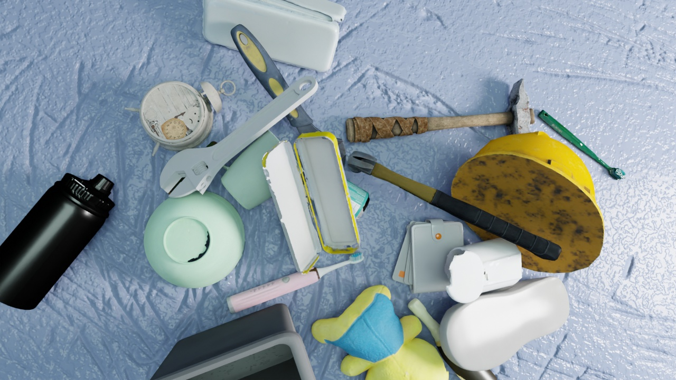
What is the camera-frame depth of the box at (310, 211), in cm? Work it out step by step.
Edge pixels: (302, 134), (338, 253)
Actual span across the line of sight ≈ 18.2 cm
Span in the image = √((338 − 302)² + (253 − 134)²) = 124 px
Focal length ≈ 480 px
Depth = focal length × actual span ÷ span in the image = 480 × 18.2 ÷ 124 = 70.5 cm
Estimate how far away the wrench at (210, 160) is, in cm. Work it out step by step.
Edge pixels: (171, 197), (306, 76)
Actual span across the line of sight ≈ 26.8 cm
Span in the image = √((306 − 171)² + (197 − 76)²) = 181 px
Depth = focal length × actual span ÷ span in the image = 480 × 26.8 ÷ 181 = 71.1 cm
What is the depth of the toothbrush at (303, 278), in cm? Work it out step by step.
Edge pixels: (227, 306), (363, 256)
Actual span across the line of sight ≈ 22.5 cm
Span in the image = √((363 − 227)² + (306 − 256)²) = 145 px
Depth = focal length × actual span ÷ span in the image = 480 × 22.5 ÷ 145 = 74.5 cm
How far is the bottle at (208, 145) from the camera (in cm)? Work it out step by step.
Edge pixels: (216, 141), (167, 193)
Actual span across the line of sight ≈ 10.9 cm
Span in the image = √((216 − 167)² + (193 − 141)²) = 71 px
Depth = focal length × actual span ÷ span in the image = 480 × 10.9 ÷ 71 = 73.7 cm
